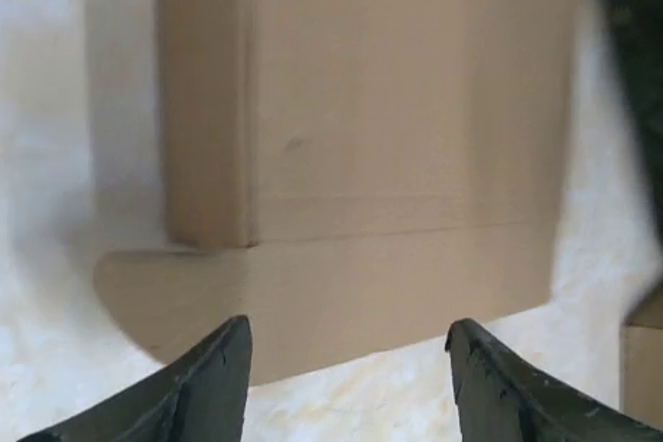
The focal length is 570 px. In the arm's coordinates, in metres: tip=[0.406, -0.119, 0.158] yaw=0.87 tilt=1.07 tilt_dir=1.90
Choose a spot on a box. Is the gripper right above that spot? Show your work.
Box: at (376, 103)
Spot straight below the gripper: (208, 309)
Gap right in the picture ~ 0.078 m
Gap up in the picture ~ 0.088 m
Picture right, in the arm's axes = (cos(yaw), sin(yaw)) = (cos(0.87), sin(0.87)) = (0.645, 0.764)
Picture up, in the arm's axes = (-sin(yaw), cos(yaw)) = (-0.764, 0.645)
Move = gap right * picture right + gap up * picture up = 0.078 * (0.645, 0.764) + 0.088 * (-0.764, 0.645) = (-0.017, 0.116) m
New position = tip + move = (0.406, -0.119) + (-0.017, 0.116) = (0.389, -0.003) m
Distance to move = sqrt((-0.017)**2 + 0.116**2) = 0.117 m
Lined up (within 0.02 m)? 0.117 >= 0.02, so no
